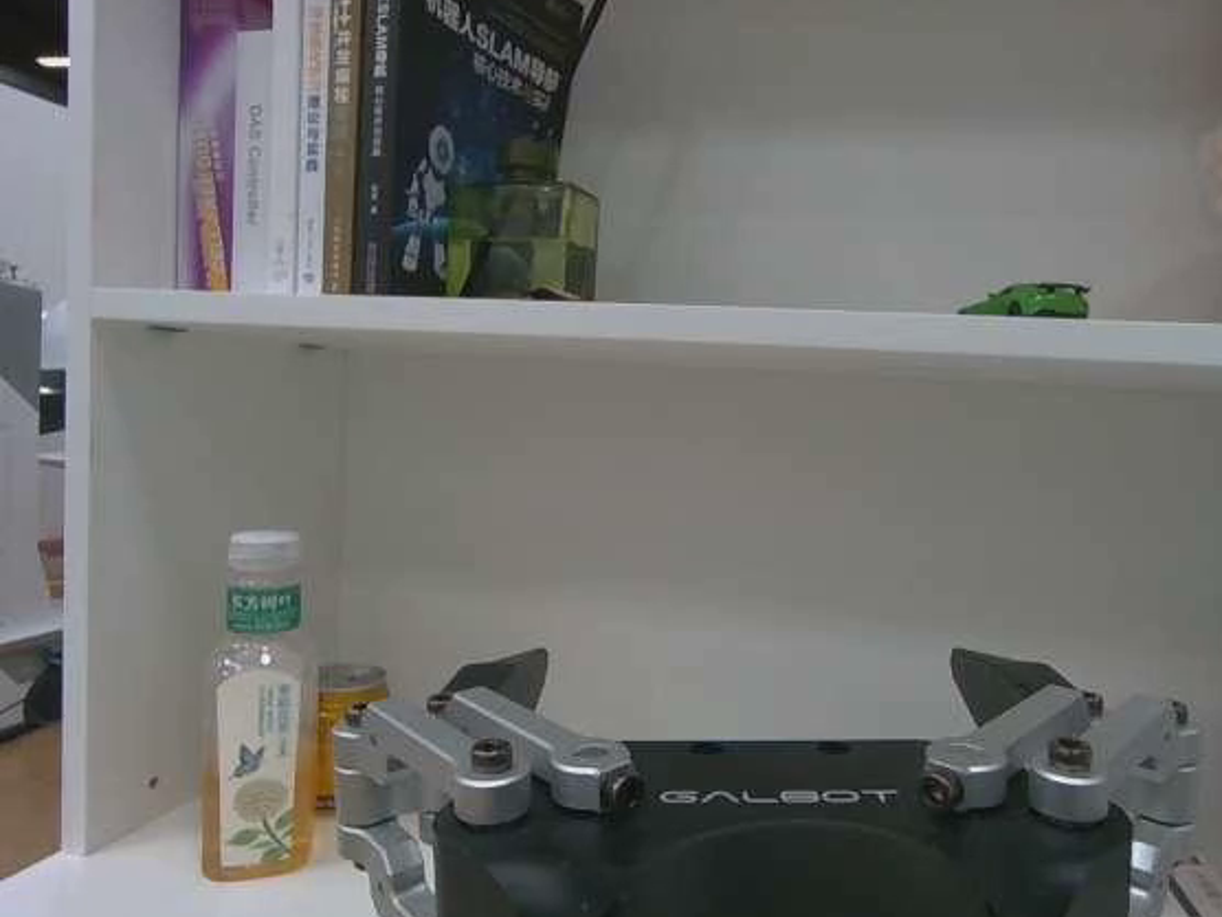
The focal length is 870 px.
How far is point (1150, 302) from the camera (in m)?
0.590
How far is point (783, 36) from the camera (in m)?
0.636
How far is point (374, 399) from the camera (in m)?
0.726
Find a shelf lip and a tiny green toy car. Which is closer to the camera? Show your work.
Shelf lip: at (1091, 350), depth ≈ 38.1 cm
Tiny green toy car: at (1027, 300), depth ≈ 42.8 cm
Compare the depths: 38.1 < 42.8
Answer: shelf lip
